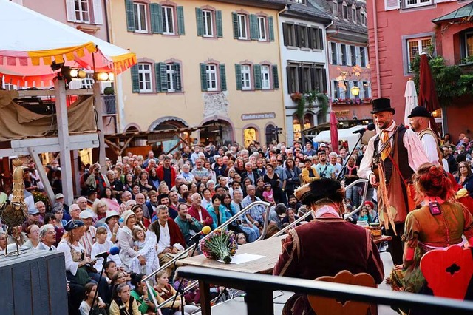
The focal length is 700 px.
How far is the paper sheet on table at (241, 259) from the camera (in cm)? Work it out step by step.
Opposite edges: (217, 261), (264, 255)
True span across the view ≈ 37.3 cm
Apparent span = √((264 − 217)² + (261 − 255)²) = 47 px
Distance = focal length × true span / apparent span = 700 × 37.3 / 47 = 555.5 cm
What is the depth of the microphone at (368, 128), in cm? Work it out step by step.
Opposite edges: (352, 132), (375, 125)
True span across the view ≈ 25.9 cm
Apparent span = √((375 − 352)² + (132 − 125)²) = 24 px
Distance = focal length × true span / apparent span = 700 × 25.9 / 24 = 755.4 cm
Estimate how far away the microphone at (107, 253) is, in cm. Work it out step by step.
Opposite edges: (94, 257), (119, 248)
True span across the view ≈ 21.7 cm
Apparent span = √((119 − 94)² + (257 − 248)²) = 27 px
Distance = focal length × true span / apparent span = 700 × 21.7 / 27 = 562.6 cm
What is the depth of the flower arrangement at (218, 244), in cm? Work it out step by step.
Opposite edges: (199, 246), (237, 246)
True span across the view ≈ 30.1 cm
Apparent span = 237 − 199 = 38 px
Distance = focal length × true span / apparent span = 700 × 30.1 / 38 = 554.5 cm
